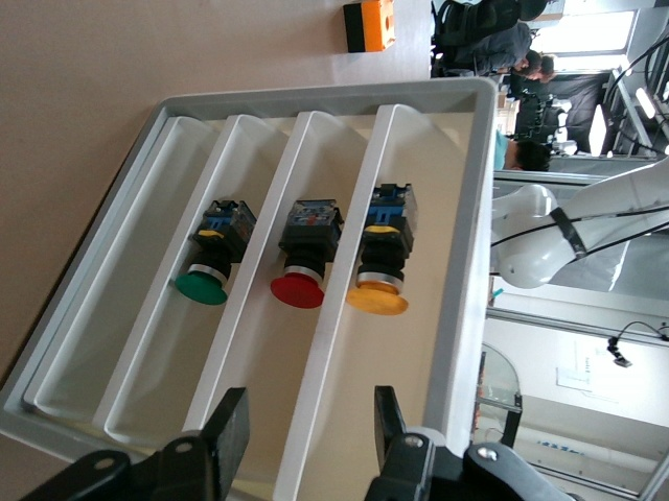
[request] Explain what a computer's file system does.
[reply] It organises how files are stored, named and found on a storage drive.
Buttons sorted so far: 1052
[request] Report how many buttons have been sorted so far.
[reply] 1052 buttons
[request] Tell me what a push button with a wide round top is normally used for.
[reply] It is pressed by hand to start, stop or otherwise control a machine.
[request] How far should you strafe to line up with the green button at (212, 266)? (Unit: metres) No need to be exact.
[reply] left: 0.08 meters
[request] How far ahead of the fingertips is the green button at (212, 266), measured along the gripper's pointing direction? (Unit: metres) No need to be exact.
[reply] 0.13 meters
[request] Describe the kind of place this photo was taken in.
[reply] An indoor robotics lab or workshop
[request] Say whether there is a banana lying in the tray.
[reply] No, there isn't.
